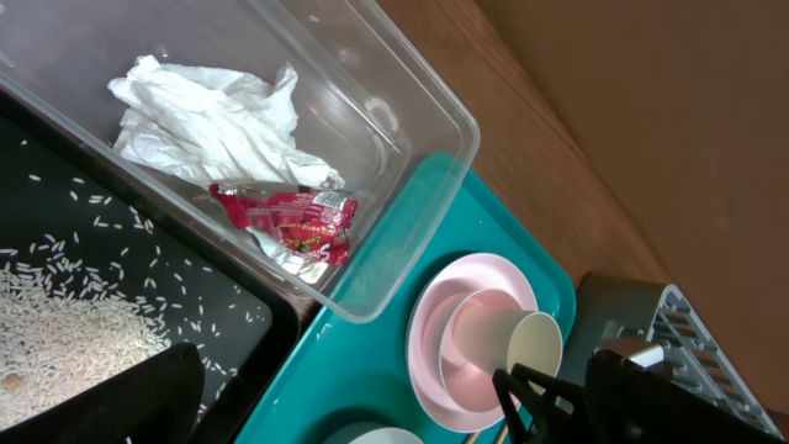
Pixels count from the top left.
> Determine the lateral and vertical displacement of the end effector required to align it with the crumpled white tissue @ (210, 117) in the end effector's frame. Give it in mm. Count right and down as positive.
(-127, -17)
> depth from camera for the red-and-white wrapper @ (291, 221)
Give it in mm.
299
> Need depth of the crumpled white tissue @ (210, 117) from the camera. Give it in mm.
272
> Sideways distance, fingertips to the red-and-white wrapper @ (291, 221)? Give it in mm. Use signs: + is right.
-78
